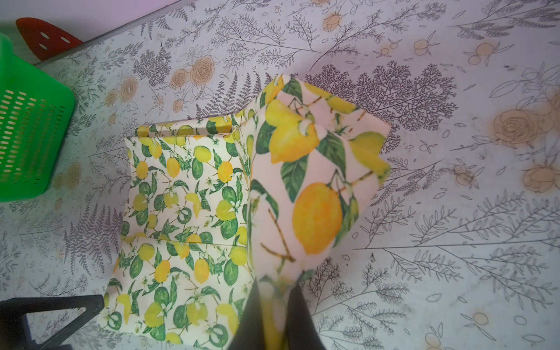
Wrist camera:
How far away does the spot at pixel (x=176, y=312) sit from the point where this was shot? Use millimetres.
228 mm.

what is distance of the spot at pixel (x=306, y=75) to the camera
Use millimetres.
224 mm.

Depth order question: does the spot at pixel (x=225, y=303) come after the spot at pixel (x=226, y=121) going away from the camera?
No.

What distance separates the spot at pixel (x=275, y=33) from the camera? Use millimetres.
245 mm.

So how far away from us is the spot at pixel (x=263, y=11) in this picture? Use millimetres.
256 mm.

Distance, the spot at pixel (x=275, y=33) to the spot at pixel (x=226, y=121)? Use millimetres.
118 mm.

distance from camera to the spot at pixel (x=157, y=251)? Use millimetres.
246 mm.

